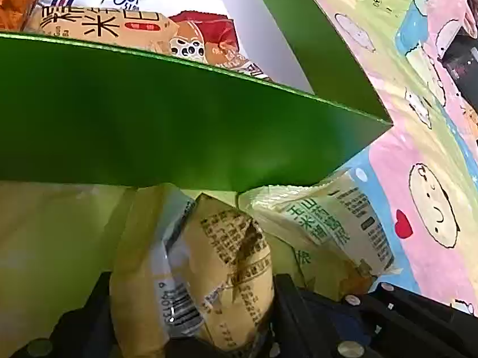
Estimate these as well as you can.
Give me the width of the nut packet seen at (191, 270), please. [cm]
5.0 cm.
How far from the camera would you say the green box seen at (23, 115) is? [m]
0.092 m.
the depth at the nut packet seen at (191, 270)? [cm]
10.0 cm.
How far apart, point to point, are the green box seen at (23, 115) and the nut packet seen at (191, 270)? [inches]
2.7 in.
